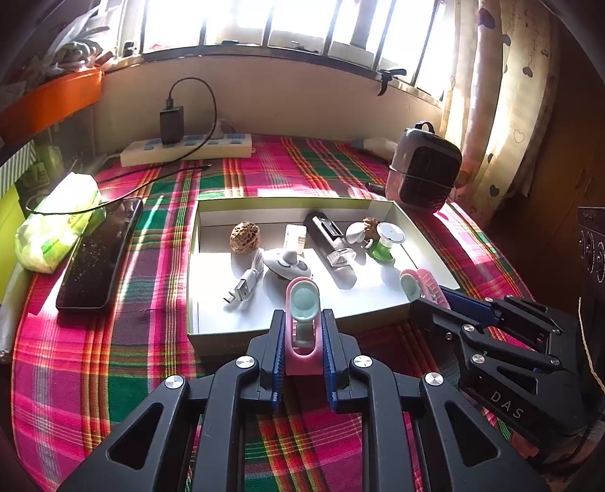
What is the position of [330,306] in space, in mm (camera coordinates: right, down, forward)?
(24, 52, 196)

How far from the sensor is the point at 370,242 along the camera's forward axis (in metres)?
0.26

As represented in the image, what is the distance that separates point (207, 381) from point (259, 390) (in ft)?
0.07

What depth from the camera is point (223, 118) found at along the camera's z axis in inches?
17.62

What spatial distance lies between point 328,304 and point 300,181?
0.22m

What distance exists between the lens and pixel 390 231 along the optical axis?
0.24 m

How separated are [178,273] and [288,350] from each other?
0.14 m

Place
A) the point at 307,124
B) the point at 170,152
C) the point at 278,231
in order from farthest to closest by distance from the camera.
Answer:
1. the point at 307,124
2. the point at 170,152
3. the point at 278,231

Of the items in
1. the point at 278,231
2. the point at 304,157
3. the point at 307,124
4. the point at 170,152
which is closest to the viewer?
the point at 278,231

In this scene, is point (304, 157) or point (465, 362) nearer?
point (465, 362)

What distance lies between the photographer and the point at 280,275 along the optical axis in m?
0.19

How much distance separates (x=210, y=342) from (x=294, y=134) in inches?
20.56

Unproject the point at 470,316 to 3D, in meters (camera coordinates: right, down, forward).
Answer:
(0.123, 0.049, 0.132)

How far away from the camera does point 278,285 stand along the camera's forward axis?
202 mm

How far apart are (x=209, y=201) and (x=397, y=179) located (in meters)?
0.27

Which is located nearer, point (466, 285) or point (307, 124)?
point (466, 285)

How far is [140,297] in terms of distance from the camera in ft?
0.54

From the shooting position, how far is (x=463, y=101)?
1.328 ft

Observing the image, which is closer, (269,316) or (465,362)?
(465,362)

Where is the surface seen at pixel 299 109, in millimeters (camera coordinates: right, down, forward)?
(-7, -324, 485)

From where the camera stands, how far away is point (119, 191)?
265 millimetres

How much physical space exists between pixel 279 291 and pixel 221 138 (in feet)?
1.09

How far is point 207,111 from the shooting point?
42.2cm
